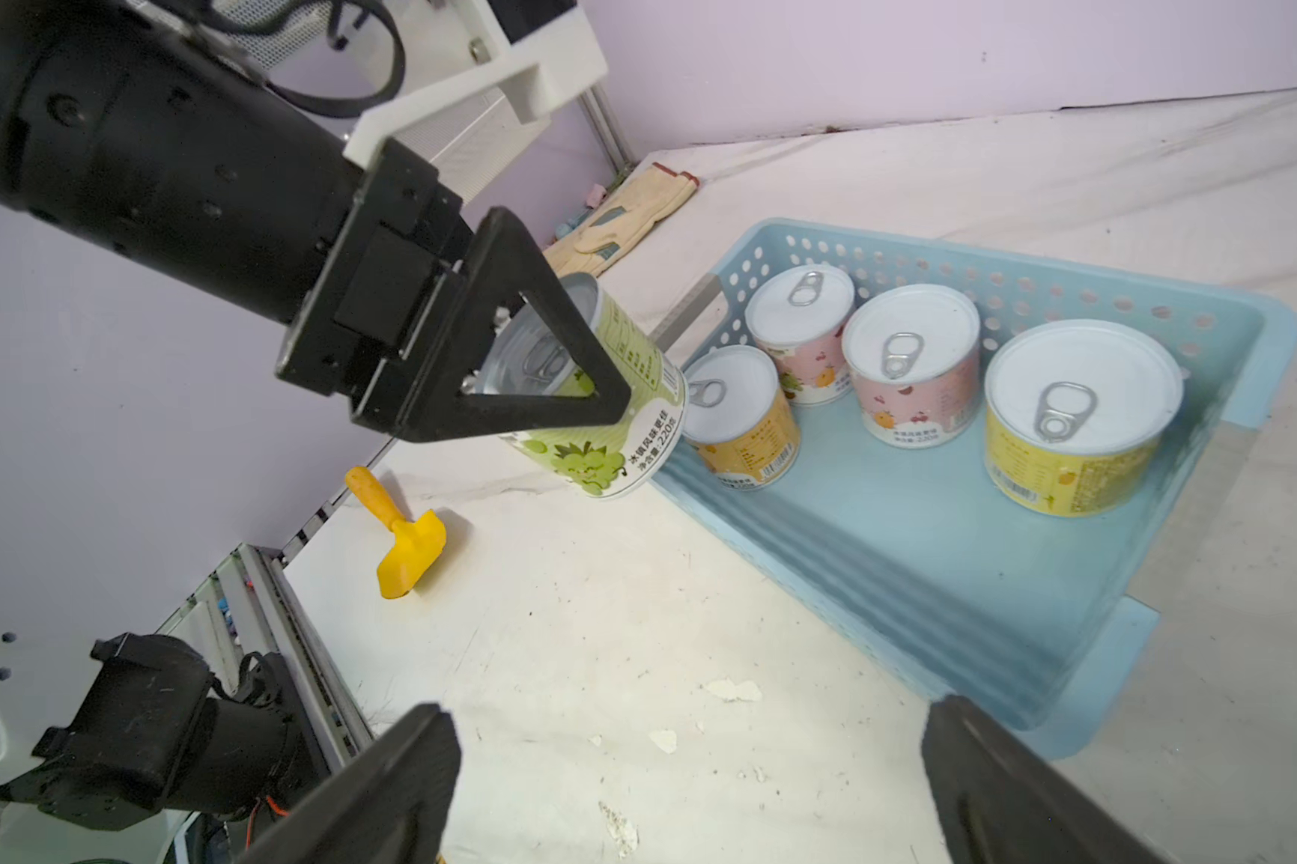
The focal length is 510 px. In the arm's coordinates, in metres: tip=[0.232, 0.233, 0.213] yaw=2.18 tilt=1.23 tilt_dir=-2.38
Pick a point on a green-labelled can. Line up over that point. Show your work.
Green-labelled can: pixel (586, 462)
Going straight down, the gripper lands at: (855, 844)
Error right in the picture ~ -0.062 m
Error up in the picture ~ 0.109 m
Picture right, in the arm's axes = (cos(yaw), sin(yaw)) = (cos(2.18), sin(2.18)) = (-0.572, 0.820)
Picture up, in the arm's axes = (-sin(yaw), cos(yaw)) = (-0.820, -0.572)
Move = error right * picture right + error up * picture up = -0.062 * (-0.572, 0.820) + 0.109 * (-0.820, -0.572) = (-0.054, -0.113) m
New position = tip + move = (0.232, 0.233) + (-0.054, -0.113) = (0.178, 0.120) m
Distance to move = sqrt((-0.054)**2 + (-0.113)**2) = 0.125 m
Lined up before moving (within 0.02 m)? 0.125 >= 0.02, so no
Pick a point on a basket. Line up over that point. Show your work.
Basket: pixel (934, 525)
Going straight down, the gripper lands at: (855, 844)
Error right in the picture ~ 0.076 m
Error up in the picture ~ 0.137 m
Picture right, in the arm's axes = (cos(yaw), sin(yaw)) = (cos(2.18), sin(2.18)) = (-0.572, 0.820)
Picture up, in the arm's axes = (-sin(yaw), cos(yaw)) = (-0.820, -0.572)
Move = error right * picture right + error up * picture up = 0.076 * (-0.572, 0.820) + 0.137 * (-0.820, -0.572) = (-0.156, -0.016) m
New position = tip + move = (0.232, 0.233) + (-0.156, -0.016) = (0.076, 0.217) m
Distance to move = sqrt((-0.156)**2 + (-0.016)**2) = 0.157 m
Lined up before moving (within 0.02 m)? 0.157 >= 0.02, so no
